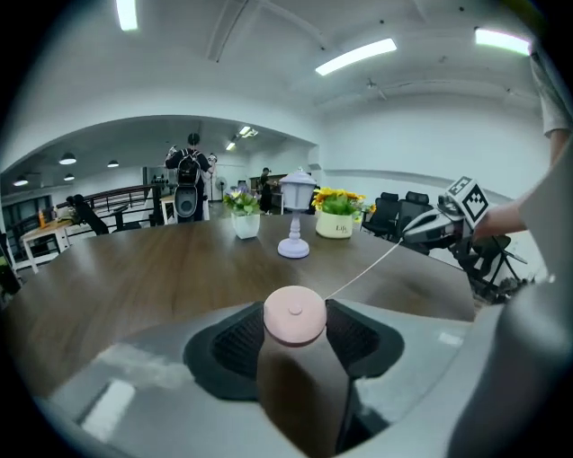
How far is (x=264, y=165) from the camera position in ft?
16.445

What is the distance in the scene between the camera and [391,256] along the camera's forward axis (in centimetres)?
31.0

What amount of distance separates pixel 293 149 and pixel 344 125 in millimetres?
1811

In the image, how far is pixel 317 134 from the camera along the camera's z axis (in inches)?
113.33

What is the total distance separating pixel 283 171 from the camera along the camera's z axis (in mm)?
4495

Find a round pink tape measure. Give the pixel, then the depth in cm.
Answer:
[294,314], 8.5 cm

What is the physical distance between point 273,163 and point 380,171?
3.811m

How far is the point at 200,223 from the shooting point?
0.503 meters

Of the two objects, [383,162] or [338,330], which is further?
[383,162]

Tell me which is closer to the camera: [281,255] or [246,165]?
[281,255]

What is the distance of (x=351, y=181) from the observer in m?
2.768

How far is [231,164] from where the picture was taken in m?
4.613

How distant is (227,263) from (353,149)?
3228 mm

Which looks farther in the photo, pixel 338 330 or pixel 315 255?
pixel 315 255

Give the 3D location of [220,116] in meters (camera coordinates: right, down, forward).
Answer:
(-1.123, -1.928, 1.806)

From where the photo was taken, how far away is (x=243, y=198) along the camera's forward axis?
0.331 m

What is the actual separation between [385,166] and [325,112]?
6.883 ft

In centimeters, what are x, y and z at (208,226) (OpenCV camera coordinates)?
(-29.1, -0.9, 46.7)
